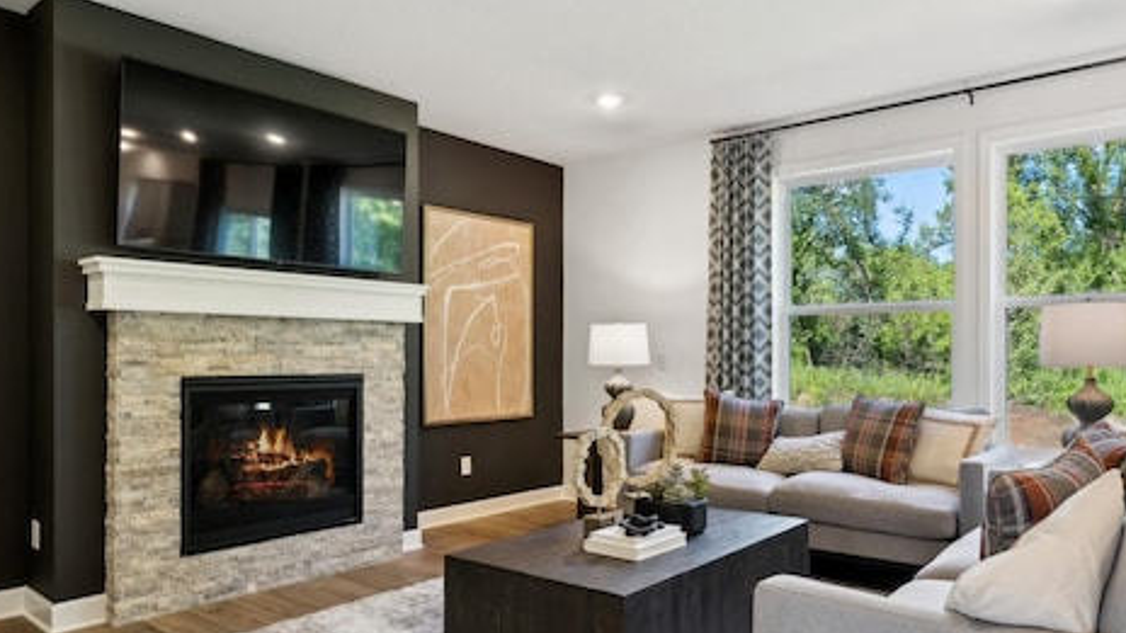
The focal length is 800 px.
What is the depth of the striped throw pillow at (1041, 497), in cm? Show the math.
Edge pixels: (980, 557), (1100, 462)
Actual size ≈ 36.8 cm
Size in the image = √((1100 - 980)² + (557 - 462)²) = 153 px
Distance from the camera = focal length × actual size / size in the image = 800 × 36.8 / 153 = 192.4 cm
